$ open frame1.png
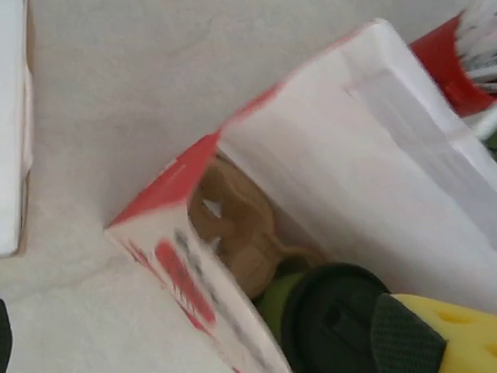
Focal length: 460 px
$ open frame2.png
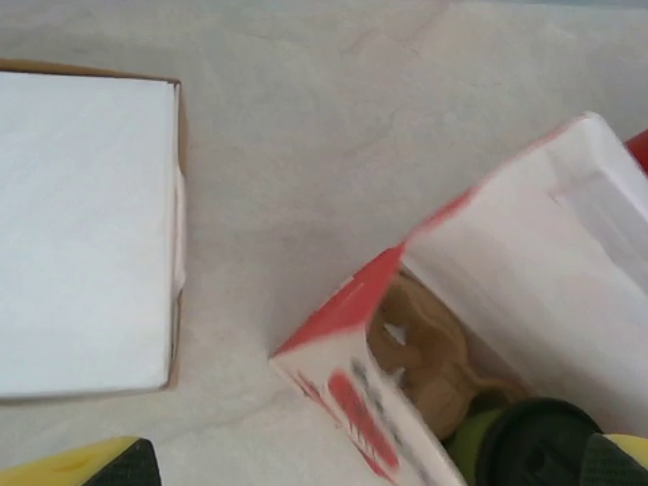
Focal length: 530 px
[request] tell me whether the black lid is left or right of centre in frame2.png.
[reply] right
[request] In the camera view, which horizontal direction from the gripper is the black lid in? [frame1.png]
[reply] right
